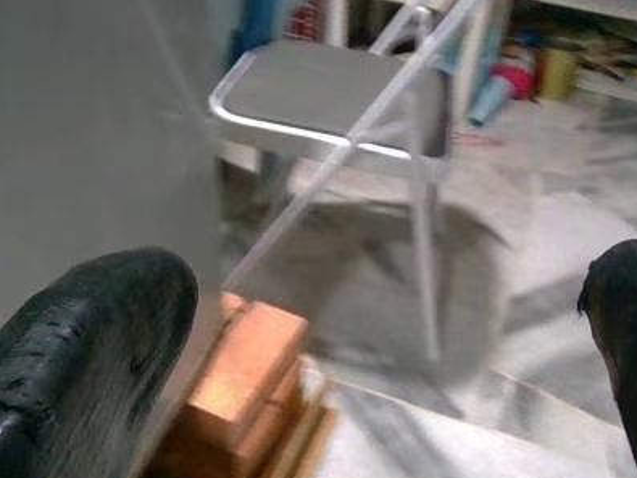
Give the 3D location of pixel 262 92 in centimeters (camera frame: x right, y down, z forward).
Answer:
(-8.9, -22.9, 102.5)

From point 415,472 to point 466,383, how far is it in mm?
198

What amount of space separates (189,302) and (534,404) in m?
1.04

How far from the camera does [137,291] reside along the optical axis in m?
0.08

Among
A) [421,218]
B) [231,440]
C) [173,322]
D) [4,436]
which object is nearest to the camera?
[4,436]

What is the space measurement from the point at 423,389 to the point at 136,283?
1023 mm

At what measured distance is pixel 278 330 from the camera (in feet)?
2.92

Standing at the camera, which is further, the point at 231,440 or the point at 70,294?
the point at 231,440

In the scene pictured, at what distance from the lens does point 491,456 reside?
3.165 ft

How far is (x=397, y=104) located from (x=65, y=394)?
2.764 ft

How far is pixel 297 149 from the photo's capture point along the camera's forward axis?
95.2 cm

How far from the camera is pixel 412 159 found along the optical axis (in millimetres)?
906

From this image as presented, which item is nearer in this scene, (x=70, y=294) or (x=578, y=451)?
(x=70, y=294)

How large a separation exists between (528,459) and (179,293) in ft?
3.21

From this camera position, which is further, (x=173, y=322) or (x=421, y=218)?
(x=421, y=218)

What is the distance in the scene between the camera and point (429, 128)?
0.96m

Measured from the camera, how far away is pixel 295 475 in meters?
0.92

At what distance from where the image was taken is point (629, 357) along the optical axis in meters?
0.09

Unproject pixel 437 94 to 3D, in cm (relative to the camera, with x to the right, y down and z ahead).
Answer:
(20.0, -24.1, 108.3)

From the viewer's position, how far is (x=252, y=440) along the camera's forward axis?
2.716ft

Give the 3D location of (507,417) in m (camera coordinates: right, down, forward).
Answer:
(0.299, 0.282, 1.022)

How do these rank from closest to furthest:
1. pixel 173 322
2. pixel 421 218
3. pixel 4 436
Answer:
pixel 4 436 < pixel 173 322 < pixel 421 218
